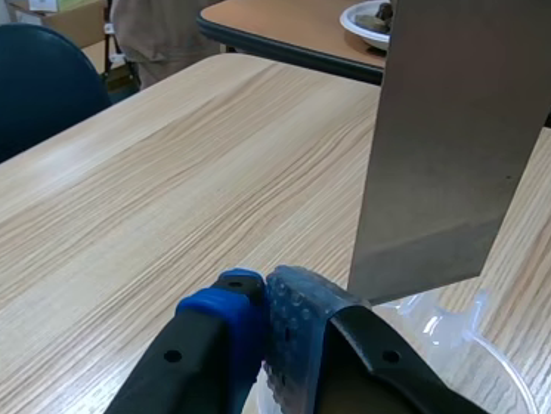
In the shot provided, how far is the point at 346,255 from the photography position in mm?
403

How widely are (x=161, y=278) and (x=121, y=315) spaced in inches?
1.60

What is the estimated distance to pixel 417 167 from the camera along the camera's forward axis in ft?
0.45

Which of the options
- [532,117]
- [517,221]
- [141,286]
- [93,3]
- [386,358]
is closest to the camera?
[386,358]

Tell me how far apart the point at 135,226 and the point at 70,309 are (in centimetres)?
9.2

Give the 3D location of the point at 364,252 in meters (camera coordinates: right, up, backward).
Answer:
(0.023, -0.012, -0.152)

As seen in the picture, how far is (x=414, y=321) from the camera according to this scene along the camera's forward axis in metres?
0.24

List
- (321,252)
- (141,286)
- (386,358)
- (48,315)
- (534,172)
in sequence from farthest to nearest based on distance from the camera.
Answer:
(534,172) > (321,252) > (141,286) > (48,315) > (386,358)

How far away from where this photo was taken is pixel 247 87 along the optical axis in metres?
0.63

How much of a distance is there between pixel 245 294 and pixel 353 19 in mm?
669

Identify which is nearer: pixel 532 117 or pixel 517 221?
pixel 532 117

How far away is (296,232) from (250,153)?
4.78 inches

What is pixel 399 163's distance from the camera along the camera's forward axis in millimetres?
136

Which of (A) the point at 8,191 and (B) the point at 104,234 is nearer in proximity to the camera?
(B) the point at 104,234

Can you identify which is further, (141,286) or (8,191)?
(8,191)

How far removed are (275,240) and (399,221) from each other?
0.27 meters

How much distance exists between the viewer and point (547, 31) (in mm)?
124

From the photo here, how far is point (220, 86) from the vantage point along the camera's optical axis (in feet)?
2.08

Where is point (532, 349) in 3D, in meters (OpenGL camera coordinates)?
(0.144, -0.081, -0.333)

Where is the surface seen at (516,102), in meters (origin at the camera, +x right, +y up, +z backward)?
(0.052, 0.022, -0.134)

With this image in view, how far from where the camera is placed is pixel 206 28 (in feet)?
2.61

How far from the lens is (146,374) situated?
8.3cm

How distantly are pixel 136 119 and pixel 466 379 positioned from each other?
431 mm
